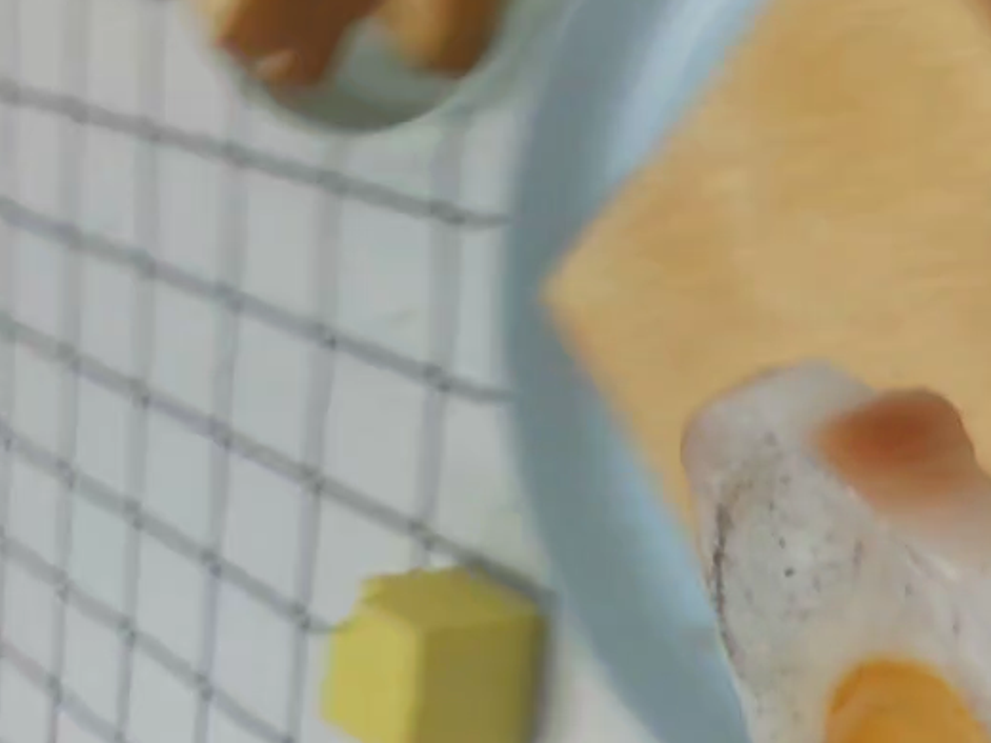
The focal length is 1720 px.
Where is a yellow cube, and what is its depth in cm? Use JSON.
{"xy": [439, 642], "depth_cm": 37.3}
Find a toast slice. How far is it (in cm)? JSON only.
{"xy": [896, 218], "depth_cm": 28.0}
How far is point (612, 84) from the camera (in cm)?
34.1
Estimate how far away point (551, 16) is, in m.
0.359
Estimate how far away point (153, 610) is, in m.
0.539
